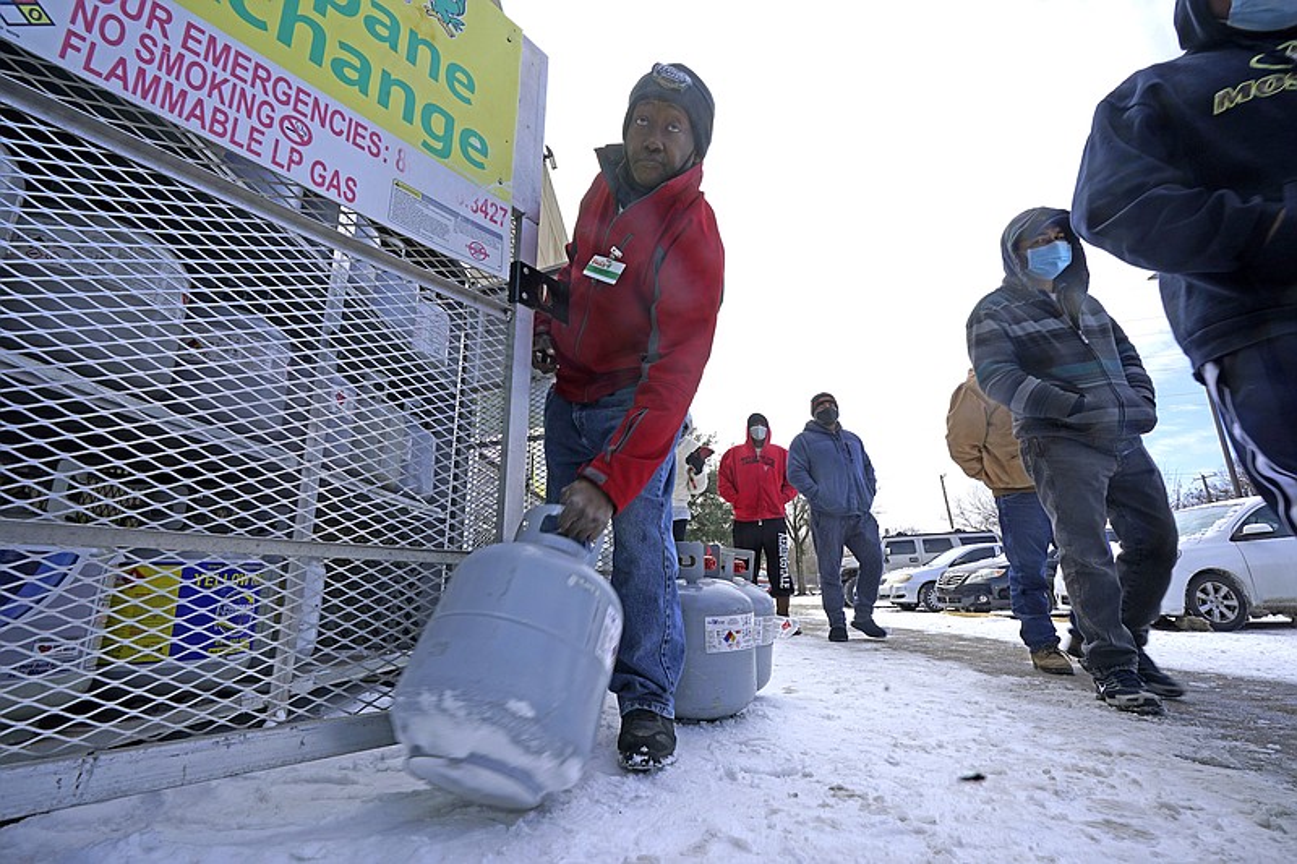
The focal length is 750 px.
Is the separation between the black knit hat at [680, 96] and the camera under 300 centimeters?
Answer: yes
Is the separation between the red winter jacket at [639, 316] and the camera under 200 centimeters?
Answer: yes
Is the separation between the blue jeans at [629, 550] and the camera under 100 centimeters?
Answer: no
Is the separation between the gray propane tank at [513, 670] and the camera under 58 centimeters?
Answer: no
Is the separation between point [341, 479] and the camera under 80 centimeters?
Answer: no
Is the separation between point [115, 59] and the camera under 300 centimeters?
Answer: yes
